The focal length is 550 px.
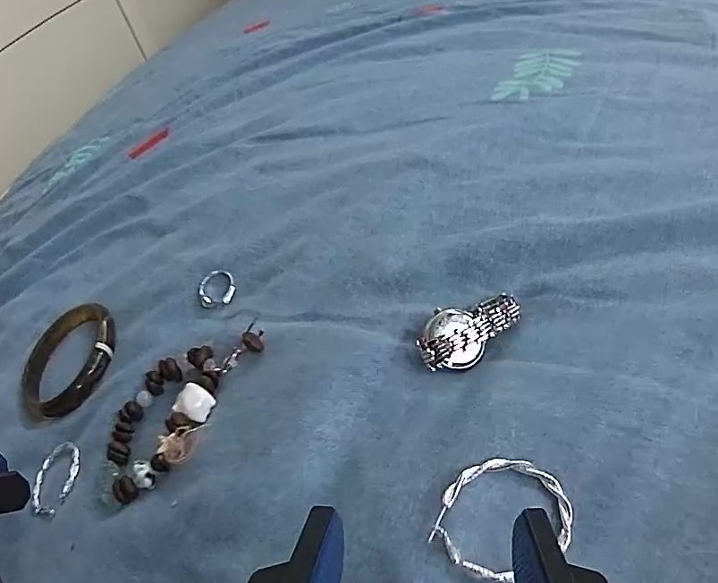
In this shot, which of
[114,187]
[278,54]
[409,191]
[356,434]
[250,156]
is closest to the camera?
[356,434]

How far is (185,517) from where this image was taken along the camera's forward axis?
181 millimetres

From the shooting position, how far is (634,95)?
0.980 ft

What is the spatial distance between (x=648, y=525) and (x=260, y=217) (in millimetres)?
248

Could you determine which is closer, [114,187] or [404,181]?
[404,181]

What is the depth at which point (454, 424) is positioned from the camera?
6.81 inches

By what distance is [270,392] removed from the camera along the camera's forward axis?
0.208 m

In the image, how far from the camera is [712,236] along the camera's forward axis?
195mm

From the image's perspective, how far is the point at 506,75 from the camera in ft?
1.185

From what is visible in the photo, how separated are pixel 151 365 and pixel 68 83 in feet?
4.289

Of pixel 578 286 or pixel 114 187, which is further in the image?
pixel 114 187

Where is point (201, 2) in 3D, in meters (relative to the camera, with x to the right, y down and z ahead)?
(-0.529, -0.953, 1.575)

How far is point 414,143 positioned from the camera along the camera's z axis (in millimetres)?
315

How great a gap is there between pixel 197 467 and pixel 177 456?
11 mm

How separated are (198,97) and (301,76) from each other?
13.2 cm

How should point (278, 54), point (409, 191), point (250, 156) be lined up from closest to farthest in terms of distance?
1. point (409, 191)
2. point (250, 156)
3. point (278, 54)

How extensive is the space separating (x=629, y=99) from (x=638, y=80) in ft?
0.106

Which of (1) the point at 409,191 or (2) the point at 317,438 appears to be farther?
(1) the point at 409,191

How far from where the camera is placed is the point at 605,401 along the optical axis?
0.525 ft

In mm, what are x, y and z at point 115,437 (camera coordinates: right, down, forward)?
(-111, 61, 225)

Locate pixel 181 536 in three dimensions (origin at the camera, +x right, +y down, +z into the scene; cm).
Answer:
(-6.6, 8.5, 17.6)

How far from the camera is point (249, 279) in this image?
0.269 metres

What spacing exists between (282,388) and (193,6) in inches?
67.93
